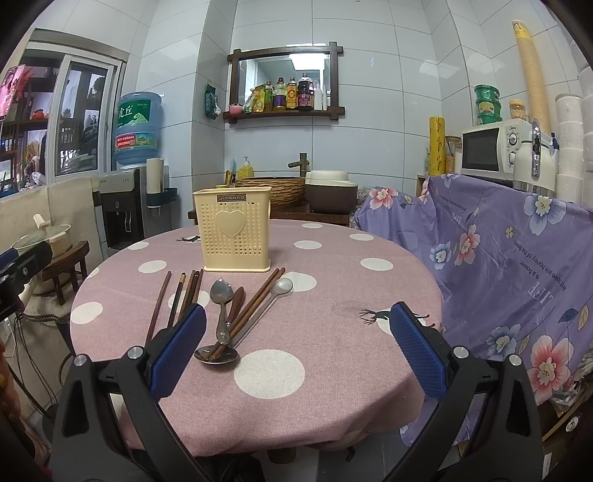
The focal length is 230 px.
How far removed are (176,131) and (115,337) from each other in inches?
45.06

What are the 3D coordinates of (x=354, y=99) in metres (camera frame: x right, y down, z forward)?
(0.362, -0.877, 1.206)

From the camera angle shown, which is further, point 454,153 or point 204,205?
point 454,153

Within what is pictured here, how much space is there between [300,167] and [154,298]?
1.149 metres

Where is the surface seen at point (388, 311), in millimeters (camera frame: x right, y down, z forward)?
(132, 104, 299)

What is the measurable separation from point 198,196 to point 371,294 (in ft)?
1.118

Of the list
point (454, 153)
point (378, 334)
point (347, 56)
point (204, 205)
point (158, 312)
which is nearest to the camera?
point (378, 334)

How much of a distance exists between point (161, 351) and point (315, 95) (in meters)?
1.423

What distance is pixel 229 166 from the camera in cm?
143.1

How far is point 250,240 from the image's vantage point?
0.410 m

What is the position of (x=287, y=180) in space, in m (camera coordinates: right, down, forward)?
(-0.045, -0.270, 1.028)

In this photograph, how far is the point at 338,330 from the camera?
0.873ft

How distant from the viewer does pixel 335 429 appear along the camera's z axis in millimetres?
142

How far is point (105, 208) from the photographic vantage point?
879mm

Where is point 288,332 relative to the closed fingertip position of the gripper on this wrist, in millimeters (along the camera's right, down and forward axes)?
(-11, 78, 135)

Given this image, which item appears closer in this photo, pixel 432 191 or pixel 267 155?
pixel 432 191

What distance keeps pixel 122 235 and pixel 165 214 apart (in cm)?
27.4

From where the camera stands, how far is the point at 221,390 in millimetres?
172

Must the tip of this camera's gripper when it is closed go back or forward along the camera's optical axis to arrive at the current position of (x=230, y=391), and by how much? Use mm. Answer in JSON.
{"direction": "forward", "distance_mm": 44}

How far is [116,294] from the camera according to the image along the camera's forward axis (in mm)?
305

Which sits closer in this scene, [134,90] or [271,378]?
[271,378]

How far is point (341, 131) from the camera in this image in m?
1.283

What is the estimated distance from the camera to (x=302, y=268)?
0.445 meters

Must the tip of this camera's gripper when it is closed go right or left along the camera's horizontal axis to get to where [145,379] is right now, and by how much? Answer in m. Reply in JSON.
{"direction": "left", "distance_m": 0.051}

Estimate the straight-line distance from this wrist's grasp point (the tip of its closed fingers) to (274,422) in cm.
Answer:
11.8

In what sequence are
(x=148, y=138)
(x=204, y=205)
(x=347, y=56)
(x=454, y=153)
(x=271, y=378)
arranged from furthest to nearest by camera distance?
(x=347, y=56) → (x=454, y=153) → (x=148, y=138) → (x=204, y=205) → (x=271, y=378)

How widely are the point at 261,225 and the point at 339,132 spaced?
113.8 cm
